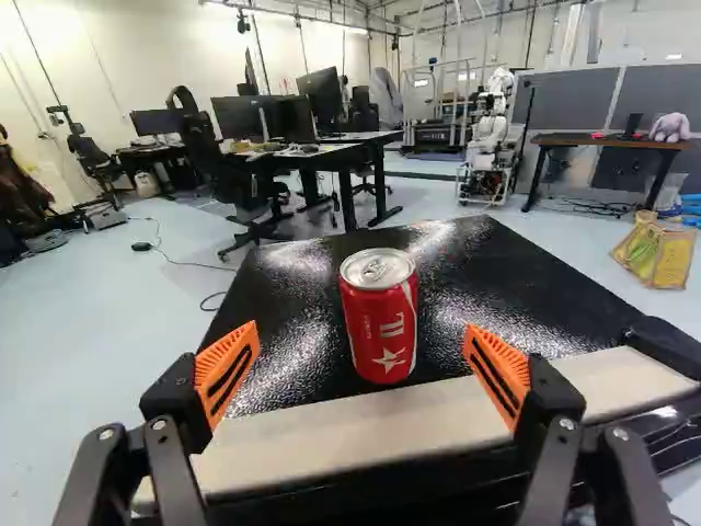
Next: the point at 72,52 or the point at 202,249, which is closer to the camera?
The point at 202,249 is closer.

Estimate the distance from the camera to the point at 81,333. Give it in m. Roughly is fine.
Maybe 1.5 m.

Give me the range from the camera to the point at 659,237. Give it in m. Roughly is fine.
That's 1.4 m.

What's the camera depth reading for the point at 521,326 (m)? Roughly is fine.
Close to 0.3 m.

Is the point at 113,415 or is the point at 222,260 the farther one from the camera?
The point at 222,260, I'd say.

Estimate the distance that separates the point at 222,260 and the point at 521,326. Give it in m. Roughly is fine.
About 2.4 m apart.

